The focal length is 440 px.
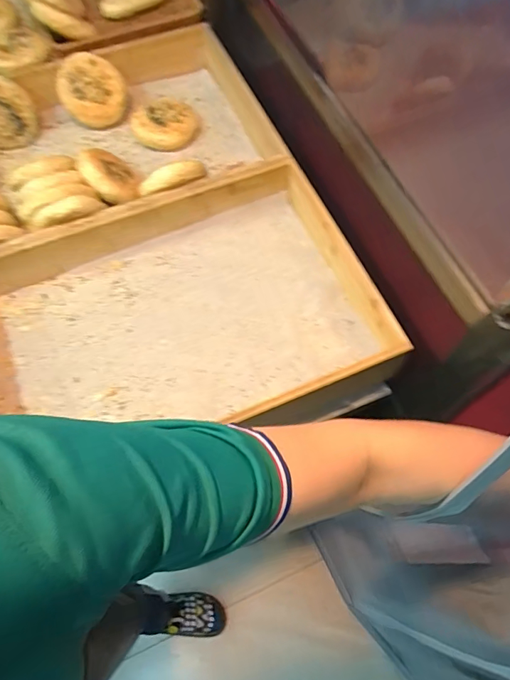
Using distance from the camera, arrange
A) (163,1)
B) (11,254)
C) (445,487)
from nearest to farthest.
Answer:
(445,487)
(11,254)
(163,1)

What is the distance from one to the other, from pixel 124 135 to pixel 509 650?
3.491ft

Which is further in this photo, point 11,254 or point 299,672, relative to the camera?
point 299,672

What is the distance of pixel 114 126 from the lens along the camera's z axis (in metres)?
0.999

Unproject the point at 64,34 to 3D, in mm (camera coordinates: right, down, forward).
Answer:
(-386, -619, 1020)

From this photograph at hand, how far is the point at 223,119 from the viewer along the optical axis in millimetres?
1024

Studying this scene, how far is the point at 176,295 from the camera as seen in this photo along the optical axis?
787mm

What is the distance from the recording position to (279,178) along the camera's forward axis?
81.5 cm

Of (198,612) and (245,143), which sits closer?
(245,143)

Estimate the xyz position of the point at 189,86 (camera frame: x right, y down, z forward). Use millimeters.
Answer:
(-143, -565, 1089)

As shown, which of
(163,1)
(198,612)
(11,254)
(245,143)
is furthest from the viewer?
(198,612)

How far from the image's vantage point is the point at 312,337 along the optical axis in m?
0.729

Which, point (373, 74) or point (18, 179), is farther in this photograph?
point (373, 74)

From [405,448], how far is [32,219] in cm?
71.0

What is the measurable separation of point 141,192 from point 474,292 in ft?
1.816

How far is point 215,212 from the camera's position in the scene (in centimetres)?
82.5

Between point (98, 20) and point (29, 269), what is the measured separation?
0.677 meters

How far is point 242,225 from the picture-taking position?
842 millimetres

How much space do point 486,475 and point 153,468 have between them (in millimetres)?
231

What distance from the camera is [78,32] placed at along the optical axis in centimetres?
99.9

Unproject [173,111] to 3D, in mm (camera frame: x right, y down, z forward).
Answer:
(-158, -449, 960)

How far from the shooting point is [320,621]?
122.0 centimetres

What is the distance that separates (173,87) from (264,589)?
4.425 ft
